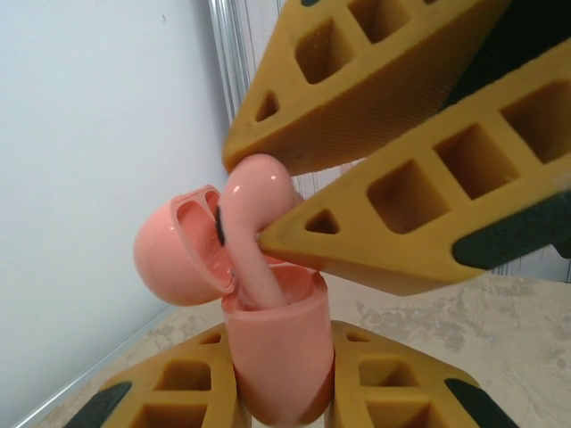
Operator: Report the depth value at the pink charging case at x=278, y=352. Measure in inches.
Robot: 2.6 inches from the camera.
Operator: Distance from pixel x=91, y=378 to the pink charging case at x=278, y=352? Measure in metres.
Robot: Estimated: 0.566 metres.
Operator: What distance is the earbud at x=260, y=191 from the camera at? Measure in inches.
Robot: Roughly 2.6 inches.
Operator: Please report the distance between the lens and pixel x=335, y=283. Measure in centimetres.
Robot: I'd estimate 66.0 centimetres.
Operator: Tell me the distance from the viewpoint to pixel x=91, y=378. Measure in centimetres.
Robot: 50.7 centimetres from the camera.
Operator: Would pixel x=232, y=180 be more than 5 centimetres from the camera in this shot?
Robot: yes
